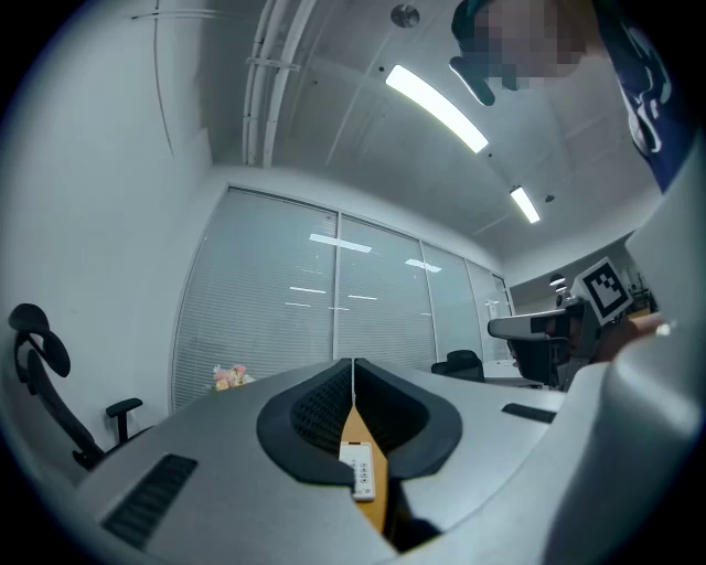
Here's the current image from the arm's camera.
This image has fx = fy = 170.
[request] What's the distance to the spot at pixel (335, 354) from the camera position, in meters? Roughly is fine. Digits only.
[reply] 1.1
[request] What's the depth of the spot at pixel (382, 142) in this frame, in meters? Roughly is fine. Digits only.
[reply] 1.9
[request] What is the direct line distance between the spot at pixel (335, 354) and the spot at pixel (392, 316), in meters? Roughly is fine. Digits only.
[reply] 0.6
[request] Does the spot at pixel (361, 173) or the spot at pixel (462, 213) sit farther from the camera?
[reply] spot at pixel (462, 213)
